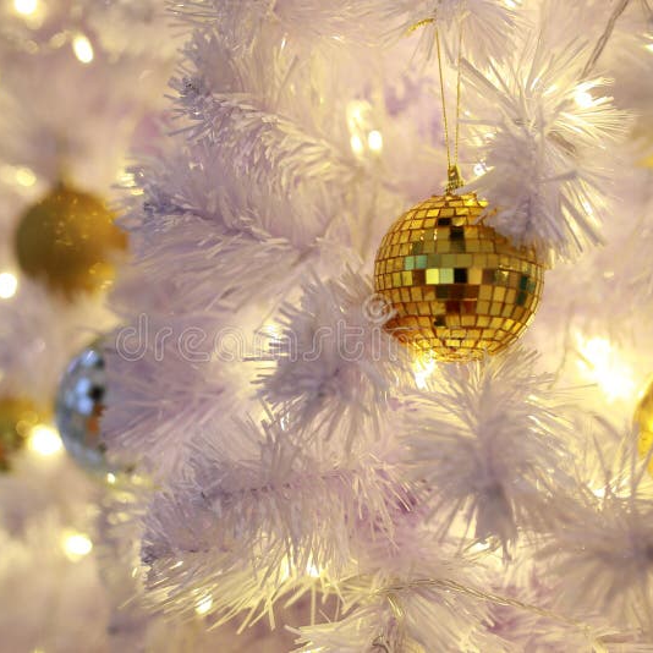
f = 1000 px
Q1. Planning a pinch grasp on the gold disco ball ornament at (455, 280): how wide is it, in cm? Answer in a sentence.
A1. Edge to edge, the gold disco ball ornament at (455, 280) spans 5.5 cm.

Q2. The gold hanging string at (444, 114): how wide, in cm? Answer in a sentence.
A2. To grasp the gold hanging string at (444, 114), the gripper must open about 0.7 cm.

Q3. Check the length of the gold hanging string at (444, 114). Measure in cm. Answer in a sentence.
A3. The real-world length of the gold hanging string at (444, 114) comes to approximately 6.0 cm.

